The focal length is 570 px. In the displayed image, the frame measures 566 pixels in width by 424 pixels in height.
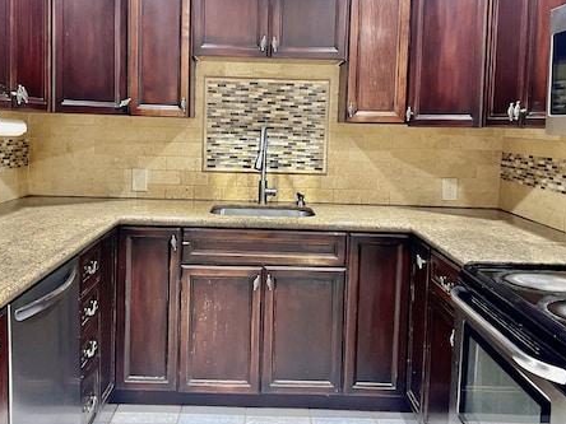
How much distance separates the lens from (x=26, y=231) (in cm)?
215

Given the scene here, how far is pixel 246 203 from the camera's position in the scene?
3.10 metres

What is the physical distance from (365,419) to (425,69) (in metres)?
1.68

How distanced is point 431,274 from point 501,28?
3.68 ft

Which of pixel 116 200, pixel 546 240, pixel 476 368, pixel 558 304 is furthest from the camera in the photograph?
pixel 116 200

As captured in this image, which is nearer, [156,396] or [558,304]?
[558,304]

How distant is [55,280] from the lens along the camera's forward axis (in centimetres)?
179

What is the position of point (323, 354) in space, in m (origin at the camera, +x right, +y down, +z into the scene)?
(0.18, 0.65, 2.69)

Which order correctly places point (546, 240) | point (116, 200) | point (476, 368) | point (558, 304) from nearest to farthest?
point (558, 304) → point (476, 368) → point (546, 240) → point (116, 200)

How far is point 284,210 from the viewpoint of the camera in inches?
117

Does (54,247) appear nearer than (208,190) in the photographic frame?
Yes

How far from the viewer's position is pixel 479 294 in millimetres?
1761

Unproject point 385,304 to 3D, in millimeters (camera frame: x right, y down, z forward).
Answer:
(467, 422, 2655)

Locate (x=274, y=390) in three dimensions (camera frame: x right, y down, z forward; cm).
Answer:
(-4, 82, 270)

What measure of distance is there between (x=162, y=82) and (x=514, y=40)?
63.2 inches

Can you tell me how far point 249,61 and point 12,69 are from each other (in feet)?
4.16

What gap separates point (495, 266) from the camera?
1.88 metres

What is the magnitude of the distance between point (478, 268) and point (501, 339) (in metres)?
0.37

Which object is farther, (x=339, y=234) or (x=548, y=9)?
(x=339, y=234)

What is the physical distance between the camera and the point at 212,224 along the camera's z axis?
2.56 metres

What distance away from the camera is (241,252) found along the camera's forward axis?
2603 millimetres

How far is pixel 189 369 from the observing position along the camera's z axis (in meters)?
2.68

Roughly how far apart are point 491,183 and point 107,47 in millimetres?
2147
